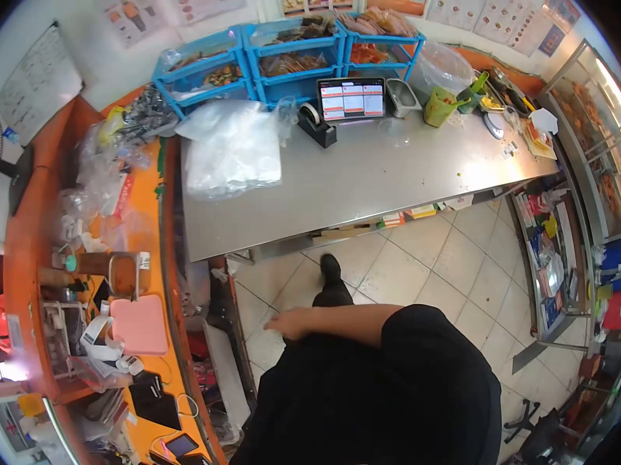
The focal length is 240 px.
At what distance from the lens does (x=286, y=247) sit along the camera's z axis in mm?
1469

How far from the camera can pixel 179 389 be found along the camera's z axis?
615 millimetres

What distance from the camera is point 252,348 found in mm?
1442

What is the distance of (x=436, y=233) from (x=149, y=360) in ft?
5.901

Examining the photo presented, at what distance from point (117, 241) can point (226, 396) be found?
88.9 cm

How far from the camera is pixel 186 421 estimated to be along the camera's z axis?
575mm

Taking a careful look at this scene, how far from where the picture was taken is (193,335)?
1184mm

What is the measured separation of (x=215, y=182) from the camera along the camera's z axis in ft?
2.374

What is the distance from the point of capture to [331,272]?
4.614ft

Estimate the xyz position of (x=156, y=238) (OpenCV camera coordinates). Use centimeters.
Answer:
(-55.3, 1.6, 72.8)

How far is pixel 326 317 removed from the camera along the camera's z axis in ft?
1.625

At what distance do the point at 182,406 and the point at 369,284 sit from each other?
129.5 centimetres

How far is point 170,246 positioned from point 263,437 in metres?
0.690

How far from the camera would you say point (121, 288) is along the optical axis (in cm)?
64.3

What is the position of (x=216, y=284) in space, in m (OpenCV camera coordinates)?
(-0.607, 0.334, 1.440)

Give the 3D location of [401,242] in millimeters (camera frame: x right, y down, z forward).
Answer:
(619, 63, 1547)

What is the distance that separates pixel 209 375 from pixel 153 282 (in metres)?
0.662

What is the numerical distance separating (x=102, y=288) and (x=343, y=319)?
39.55 inches
